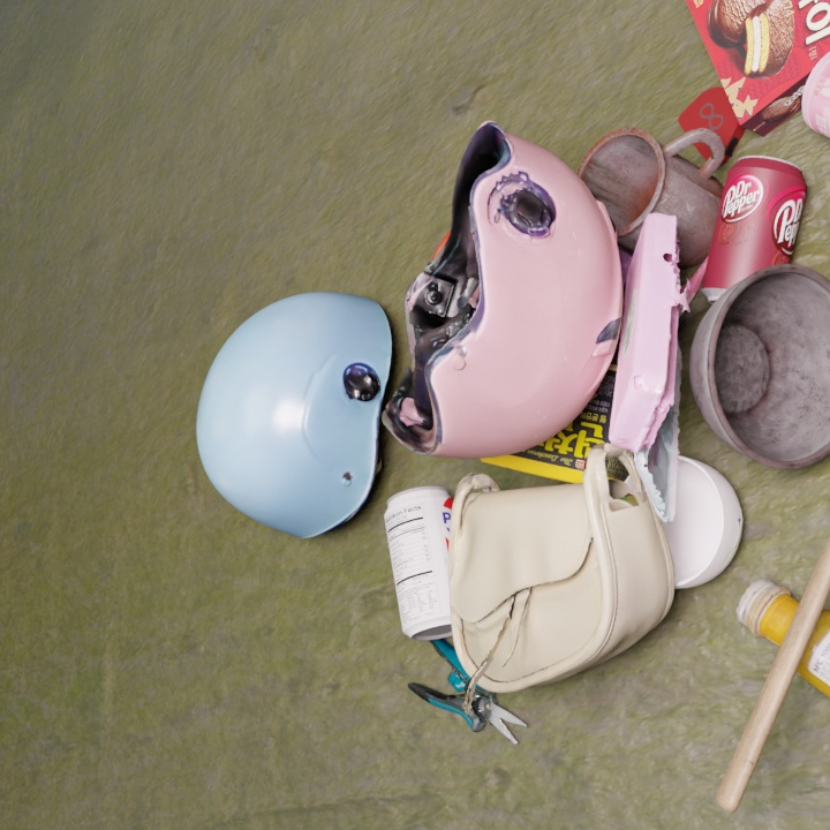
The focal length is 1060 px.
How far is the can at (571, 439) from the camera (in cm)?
90.2
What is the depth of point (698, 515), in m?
0.809
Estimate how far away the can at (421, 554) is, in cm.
99.6
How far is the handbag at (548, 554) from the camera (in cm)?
82.6
